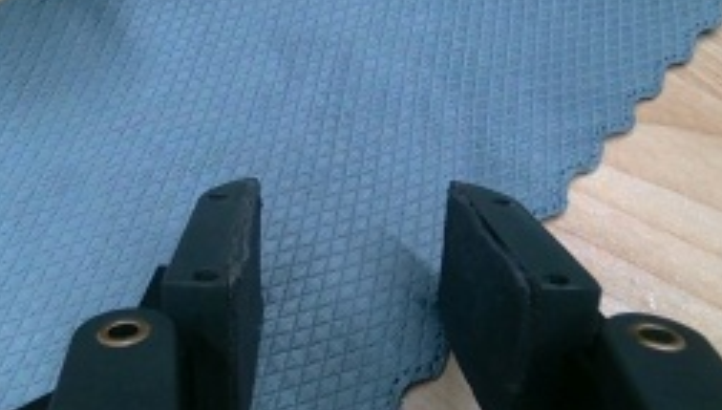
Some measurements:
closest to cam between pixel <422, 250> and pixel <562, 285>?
pixel <562, 285>
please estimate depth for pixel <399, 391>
around 4.0 inches
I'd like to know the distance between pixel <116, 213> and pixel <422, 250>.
around 2.3 inches
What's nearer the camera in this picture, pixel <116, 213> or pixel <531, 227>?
pixel <531, 227>
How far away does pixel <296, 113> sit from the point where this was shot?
around 5.2 inches
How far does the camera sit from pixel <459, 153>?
around 5.1 inches
